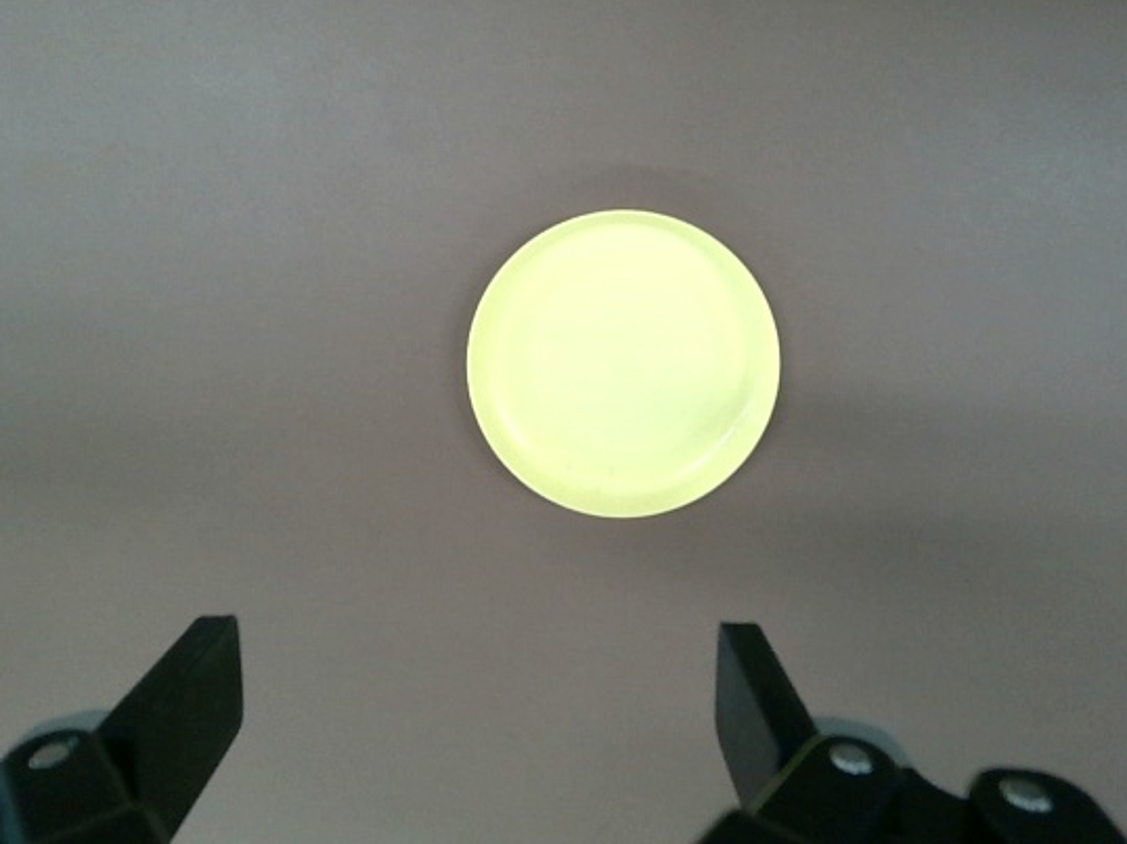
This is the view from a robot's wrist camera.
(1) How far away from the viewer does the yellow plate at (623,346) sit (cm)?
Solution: 49
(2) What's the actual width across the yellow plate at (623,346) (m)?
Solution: 0.19
